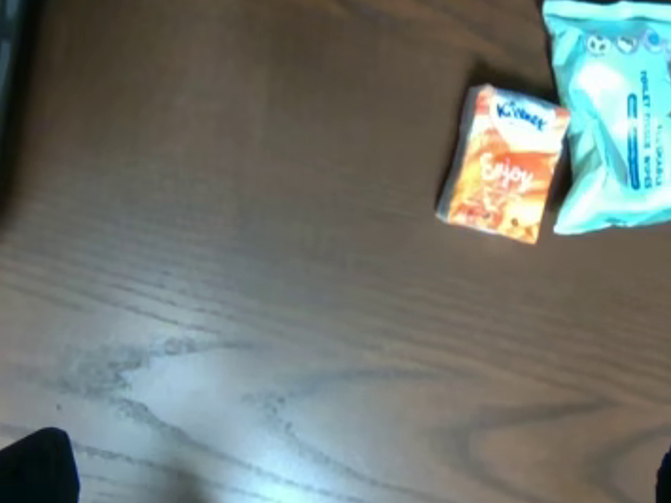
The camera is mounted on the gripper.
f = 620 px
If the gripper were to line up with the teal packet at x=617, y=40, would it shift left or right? Right.
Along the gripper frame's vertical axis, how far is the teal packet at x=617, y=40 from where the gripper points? Up 3.1 centimeters.
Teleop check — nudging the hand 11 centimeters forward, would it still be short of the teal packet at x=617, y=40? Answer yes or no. Yes.
